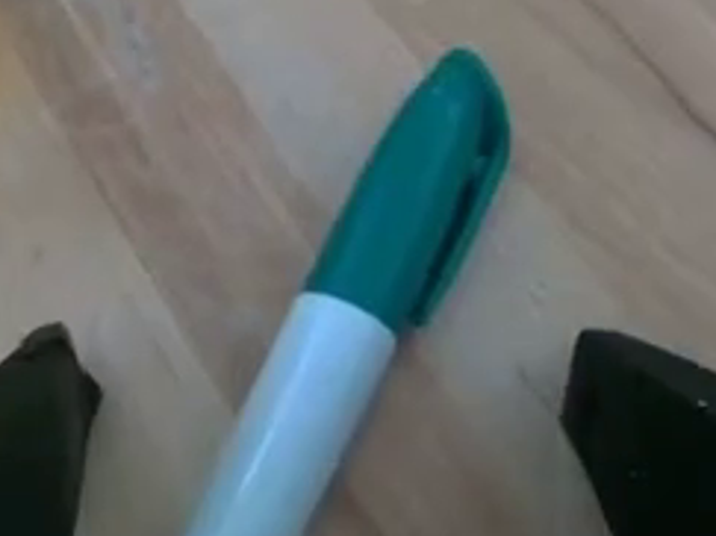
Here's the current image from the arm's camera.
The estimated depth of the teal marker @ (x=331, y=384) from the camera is 104 mm.
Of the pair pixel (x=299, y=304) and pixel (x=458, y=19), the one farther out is pixel (x=458, y=19).
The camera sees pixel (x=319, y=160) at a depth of 127 mm.
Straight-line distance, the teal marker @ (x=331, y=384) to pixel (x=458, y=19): 59 mm.
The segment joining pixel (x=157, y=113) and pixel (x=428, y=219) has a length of 42 mm.
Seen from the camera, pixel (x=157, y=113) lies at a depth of 127 mm.
